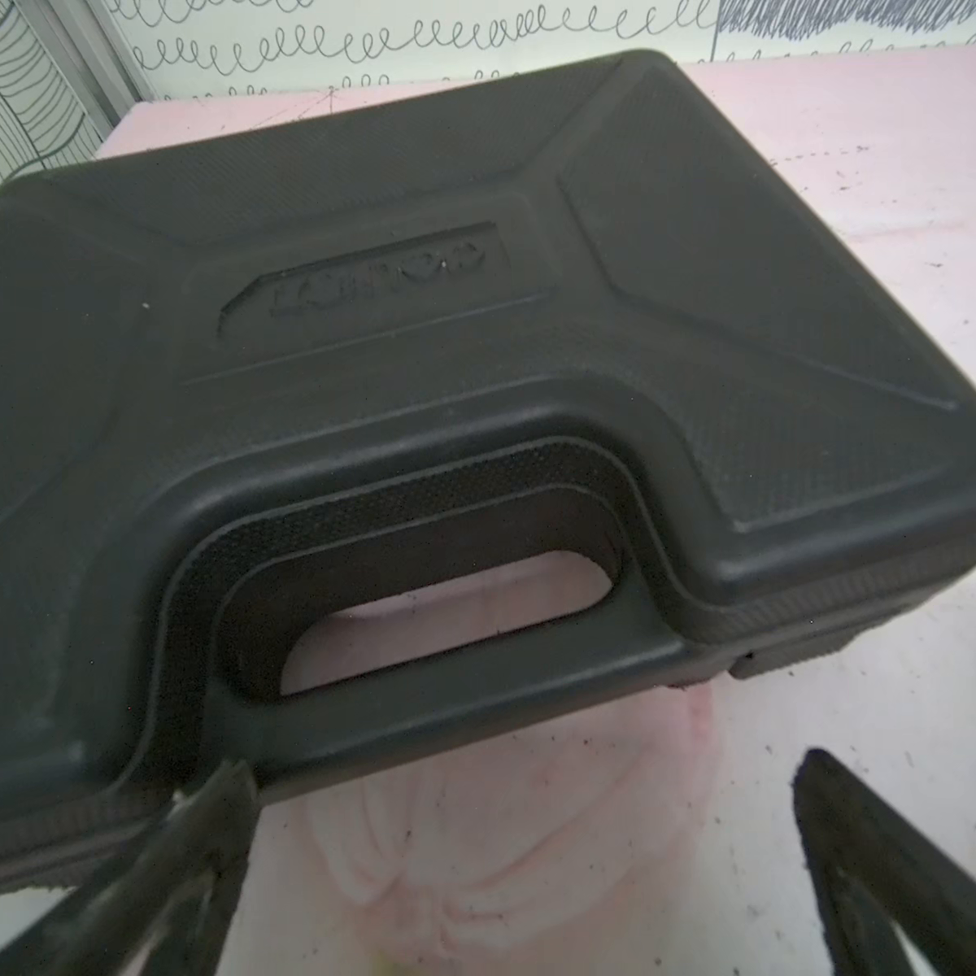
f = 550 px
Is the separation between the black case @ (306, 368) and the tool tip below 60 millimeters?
No.

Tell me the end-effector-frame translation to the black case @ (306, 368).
47 millimeters left; 54 millimeters up; 53 millimeters forward.

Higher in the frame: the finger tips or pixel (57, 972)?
The finger tips.

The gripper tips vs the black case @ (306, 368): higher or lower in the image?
Lower.

